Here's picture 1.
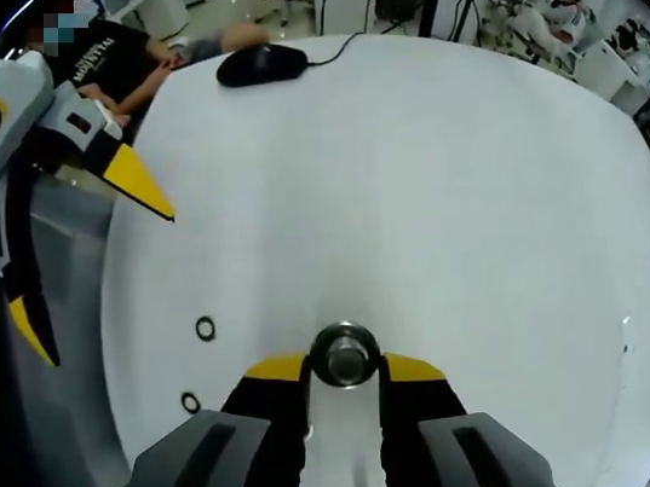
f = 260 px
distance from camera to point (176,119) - 245 millimeters
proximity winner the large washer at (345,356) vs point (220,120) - The large washer at (345,356)
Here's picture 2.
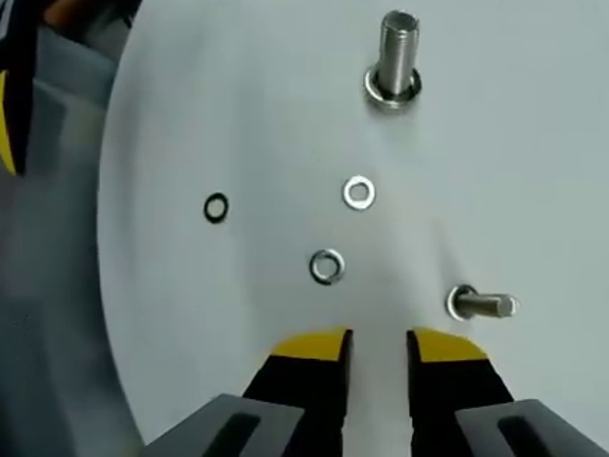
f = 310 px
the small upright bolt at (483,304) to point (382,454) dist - 108 millimeters
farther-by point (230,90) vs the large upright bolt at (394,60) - 69 millimeters
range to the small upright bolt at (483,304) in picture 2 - 112 millimeters
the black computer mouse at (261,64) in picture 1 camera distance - 230 millimeters
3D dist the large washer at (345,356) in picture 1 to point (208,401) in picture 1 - 130 millimeters
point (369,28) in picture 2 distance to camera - 194 millimeters
